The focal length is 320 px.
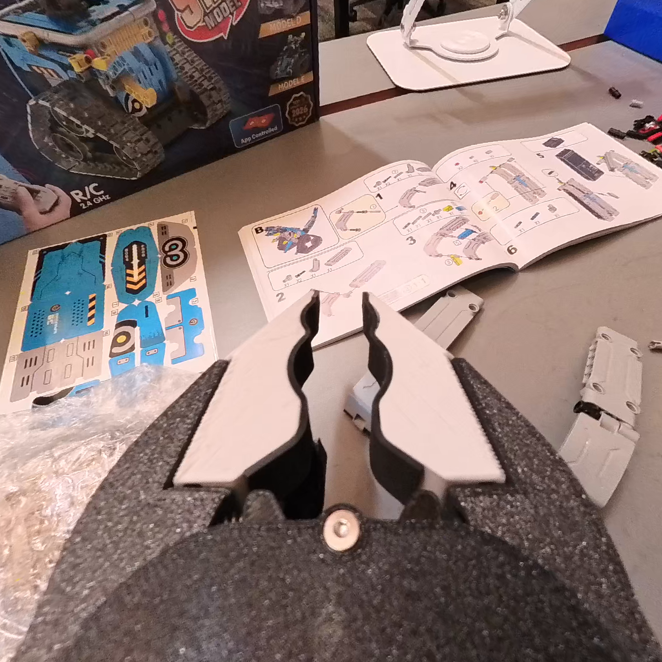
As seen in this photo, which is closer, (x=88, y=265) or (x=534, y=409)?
(x=534, y=409)

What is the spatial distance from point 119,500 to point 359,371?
14.6 cm

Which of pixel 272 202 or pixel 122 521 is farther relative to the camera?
pixel 272 202

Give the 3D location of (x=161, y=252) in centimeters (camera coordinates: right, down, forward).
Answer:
(-13.3, -6.2, 25.5)

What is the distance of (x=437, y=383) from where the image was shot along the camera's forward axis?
8.5cm

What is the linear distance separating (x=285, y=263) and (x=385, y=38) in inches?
16.01

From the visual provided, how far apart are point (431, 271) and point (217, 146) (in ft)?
0.777

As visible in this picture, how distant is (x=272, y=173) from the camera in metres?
0.297

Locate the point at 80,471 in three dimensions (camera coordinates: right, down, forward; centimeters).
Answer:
(-9.9, 5.6, 13.2)

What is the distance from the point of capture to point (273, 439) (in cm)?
7.2

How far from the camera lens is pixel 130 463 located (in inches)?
2.69

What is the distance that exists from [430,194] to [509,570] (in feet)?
0.806

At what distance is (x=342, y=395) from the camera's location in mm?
189

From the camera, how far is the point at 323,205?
260 mm

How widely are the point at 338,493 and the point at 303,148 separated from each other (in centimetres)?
30.6

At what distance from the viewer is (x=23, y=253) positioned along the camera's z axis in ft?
0.868

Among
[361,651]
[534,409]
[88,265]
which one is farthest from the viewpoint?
[88,265]

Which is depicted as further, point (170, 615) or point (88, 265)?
point (88, 265)

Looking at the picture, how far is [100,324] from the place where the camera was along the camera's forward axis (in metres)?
0.226

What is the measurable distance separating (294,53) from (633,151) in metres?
0.326

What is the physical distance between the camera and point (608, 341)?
181mm

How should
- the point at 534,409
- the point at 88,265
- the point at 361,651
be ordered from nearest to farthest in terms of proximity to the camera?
the point at 361,651 → the point at 534,409 → the point at 88,265

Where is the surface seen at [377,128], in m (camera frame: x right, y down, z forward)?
(0.050, -0.212, 0.323)
